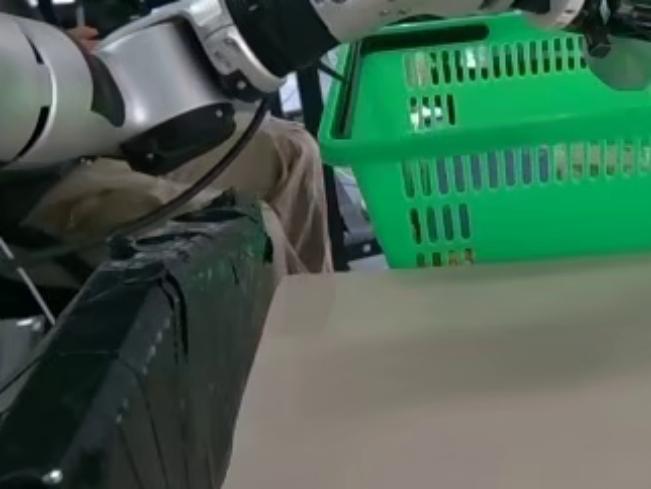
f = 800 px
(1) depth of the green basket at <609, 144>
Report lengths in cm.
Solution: The depth is 51.9 centimetres.
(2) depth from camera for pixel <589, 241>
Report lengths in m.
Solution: About 0.570 metres.
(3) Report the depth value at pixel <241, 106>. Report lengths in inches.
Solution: Roughly 16.9 inches.
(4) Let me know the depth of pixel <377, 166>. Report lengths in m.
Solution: 0.541 metres.
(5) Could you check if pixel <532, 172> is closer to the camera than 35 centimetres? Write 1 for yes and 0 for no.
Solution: 0
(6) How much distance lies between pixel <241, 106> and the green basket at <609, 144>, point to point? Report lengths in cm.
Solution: Estimated: 25.2 centimetres.
